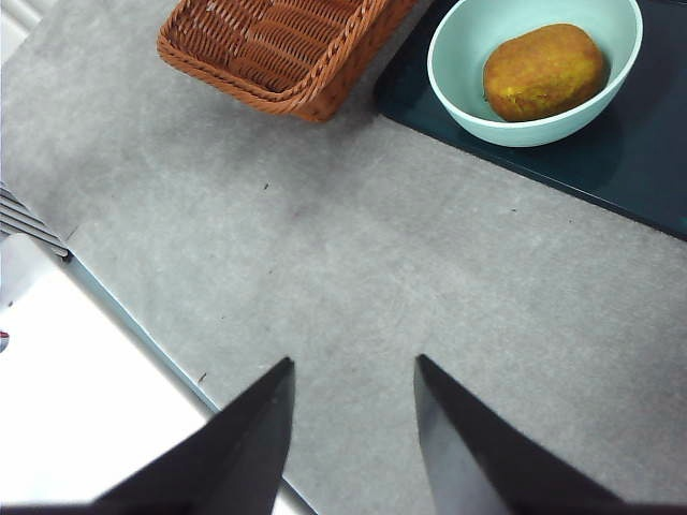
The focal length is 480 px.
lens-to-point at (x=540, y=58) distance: 29.6 cm
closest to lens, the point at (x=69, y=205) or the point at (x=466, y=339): the point at (x=466, y=339)
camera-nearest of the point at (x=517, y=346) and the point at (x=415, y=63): the point at (x=517, y=346)
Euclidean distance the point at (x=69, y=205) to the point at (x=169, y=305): 18.5 cm
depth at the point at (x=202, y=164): 43.7 cm
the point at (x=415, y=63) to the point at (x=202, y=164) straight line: 20.5 cm
